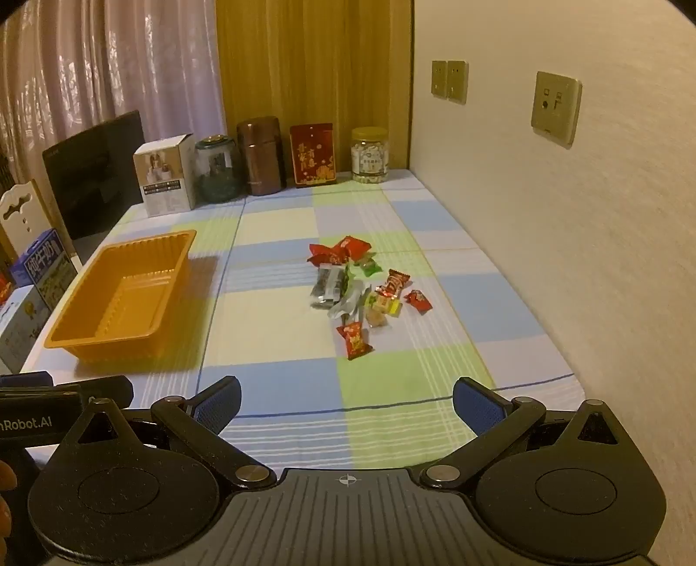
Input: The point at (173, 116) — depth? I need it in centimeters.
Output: around 134.3 cm
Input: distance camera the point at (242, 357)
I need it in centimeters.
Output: around 39.7 cm
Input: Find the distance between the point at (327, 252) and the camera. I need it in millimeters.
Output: around 514 mm
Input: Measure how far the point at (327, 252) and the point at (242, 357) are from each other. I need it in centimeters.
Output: around 21.6 cm
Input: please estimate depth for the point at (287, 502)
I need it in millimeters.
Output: around 48 mm
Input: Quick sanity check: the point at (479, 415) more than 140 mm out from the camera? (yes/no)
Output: no
